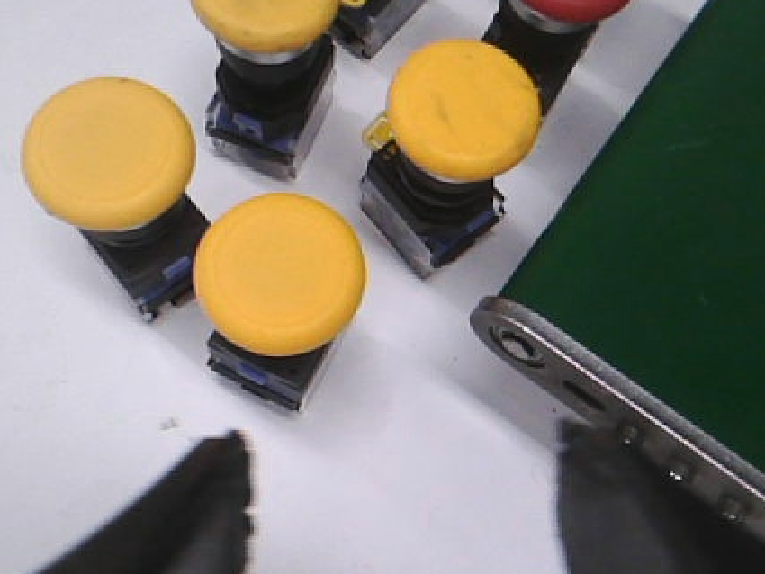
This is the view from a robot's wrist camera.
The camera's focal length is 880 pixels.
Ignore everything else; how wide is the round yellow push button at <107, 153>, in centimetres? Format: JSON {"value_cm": 3.8}
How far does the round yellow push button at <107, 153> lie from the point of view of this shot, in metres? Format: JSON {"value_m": 0.203}
